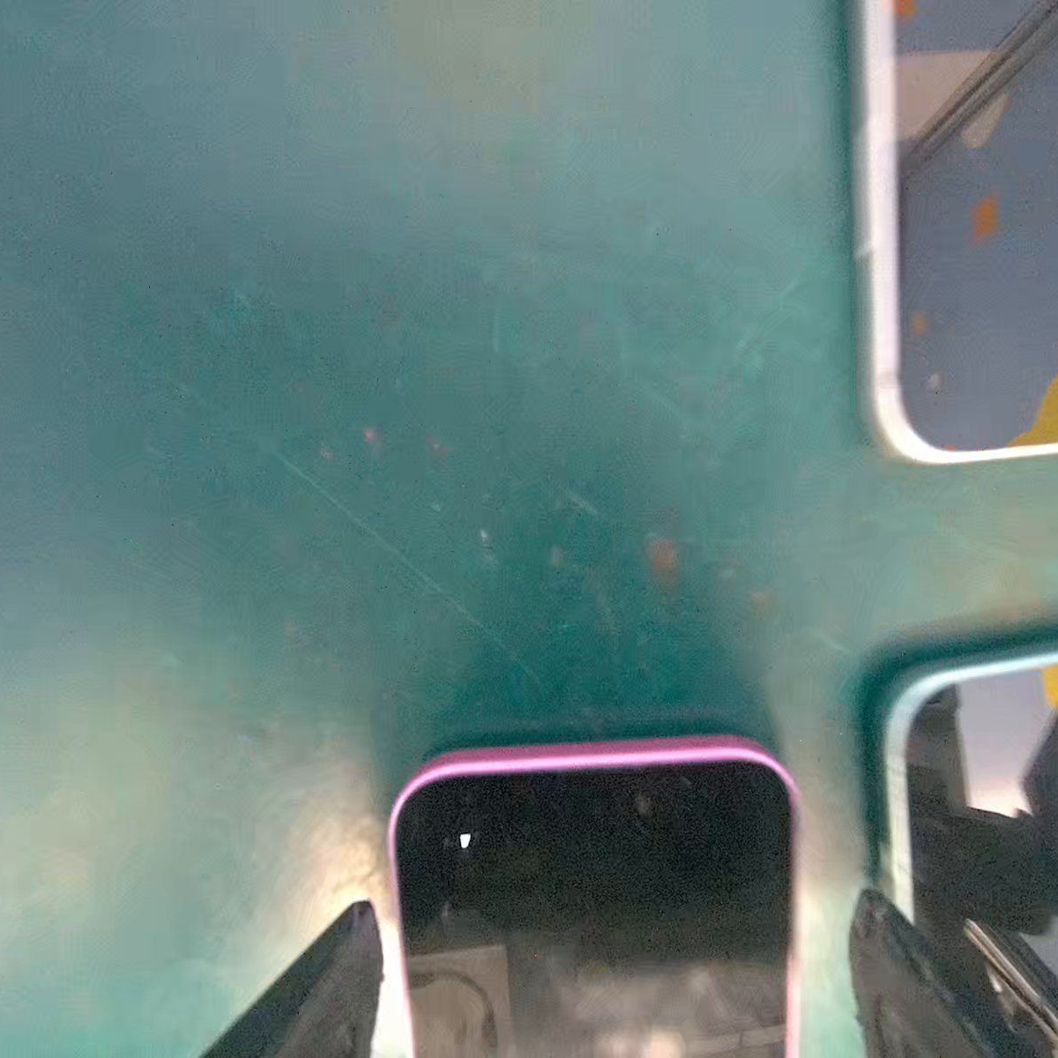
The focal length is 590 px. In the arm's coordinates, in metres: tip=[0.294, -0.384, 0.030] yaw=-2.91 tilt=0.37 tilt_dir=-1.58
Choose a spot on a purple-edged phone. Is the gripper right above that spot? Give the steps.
Purple-edged phone: pixel (591, 868)
Spot straight below the gripper: (599, 883)
Gap right in the picture: about -0.001 m
Gap up in the picture: about 0.003 m
Picture right, in the arm's axes = (cos(yaw), sin(yaw)) = (cos(-2.91), sin(-2.91)) = (-0.973, -0.230)
Picture up, in the arm's axes = (-sin(yaw), cos(yaw)) = (0.230, -0.973)
Move = gap right * picture right + gap up * picture up = -0.001 * (-0.973, -0.230) + 0.003 * (0.230, -0.973) = (0.002, -0.003) m
Goal = tip + move = (0.294, -0.384) + (0.002, -0.003) = (0.296, -0.387) m
Length of the move = sqrt(0.002^2 + (-0.003)^2) = 0.004 m
Lined up (within 0.02 m)? 0.004 < 0.02, so yes
